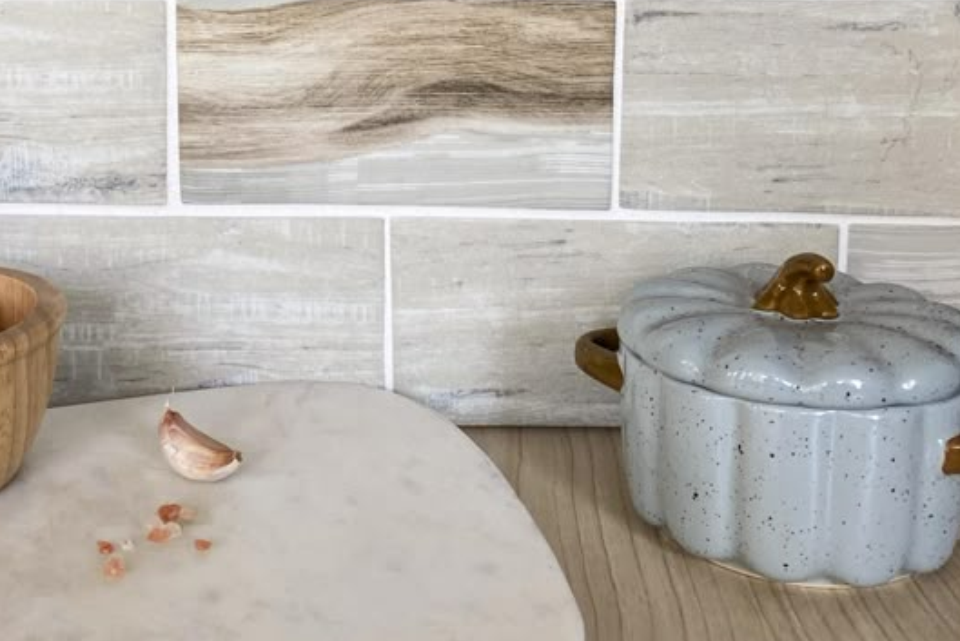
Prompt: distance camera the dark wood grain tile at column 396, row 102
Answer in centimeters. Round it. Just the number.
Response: 79

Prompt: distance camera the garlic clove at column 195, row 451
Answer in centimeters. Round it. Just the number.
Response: 72

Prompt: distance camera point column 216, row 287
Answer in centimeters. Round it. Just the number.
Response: 80

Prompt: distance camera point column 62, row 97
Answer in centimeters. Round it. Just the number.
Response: 79

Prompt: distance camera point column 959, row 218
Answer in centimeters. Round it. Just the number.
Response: 78

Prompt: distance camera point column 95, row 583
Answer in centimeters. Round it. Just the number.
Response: 66

